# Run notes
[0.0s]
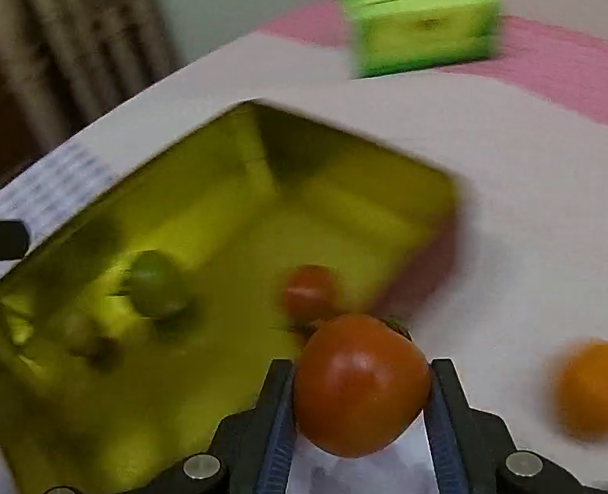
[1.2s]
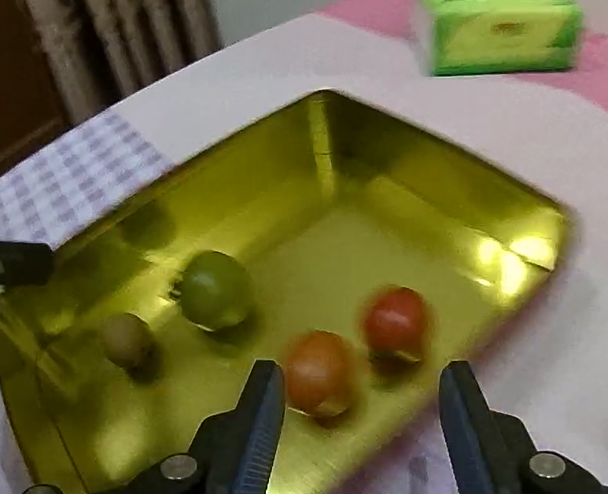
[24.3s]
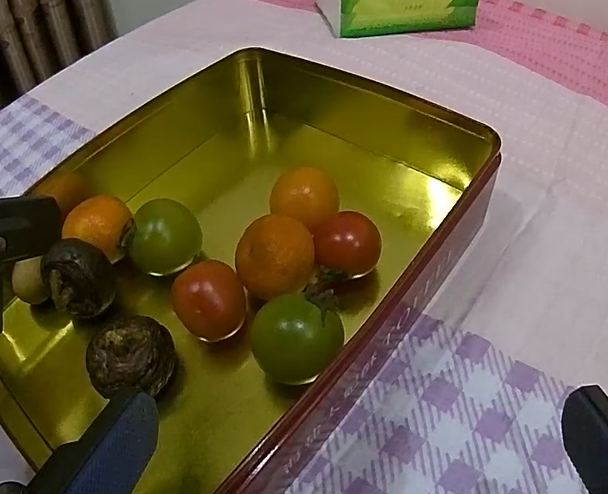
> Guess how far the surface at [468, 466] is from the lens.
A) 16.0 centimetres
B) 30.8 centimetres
A
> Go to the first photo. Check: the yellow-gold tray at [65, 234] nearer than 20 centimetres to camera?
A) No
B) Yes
A
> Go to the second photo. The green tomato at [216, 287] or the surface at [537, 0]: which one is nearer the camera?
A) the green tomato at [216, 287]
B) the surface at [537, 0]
A
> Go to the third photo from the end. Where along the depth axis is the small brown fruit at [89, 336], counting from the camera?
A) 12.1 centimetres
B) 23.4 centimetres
B
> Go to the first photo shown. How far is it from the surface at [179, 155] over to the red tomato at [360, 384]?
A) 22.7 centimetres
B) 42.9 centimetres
A
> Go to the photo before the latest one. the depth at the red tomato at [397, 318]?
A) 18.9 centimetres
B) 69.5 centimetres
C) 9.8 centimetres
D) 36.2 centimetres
A
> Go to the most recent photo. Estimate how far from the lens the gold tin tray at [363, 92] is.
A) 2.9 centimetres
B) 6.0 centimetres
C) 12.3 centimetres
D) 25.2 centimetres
D
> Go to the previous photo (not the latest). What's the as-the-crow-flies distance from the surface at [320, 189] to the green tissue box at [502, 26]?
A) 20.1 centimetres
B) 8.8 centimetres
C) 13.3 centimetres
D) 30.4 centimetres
A
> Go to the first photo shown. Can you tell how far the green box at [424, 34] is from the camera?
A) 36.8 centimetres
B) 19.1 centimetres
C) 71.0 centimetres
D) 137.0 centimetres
A
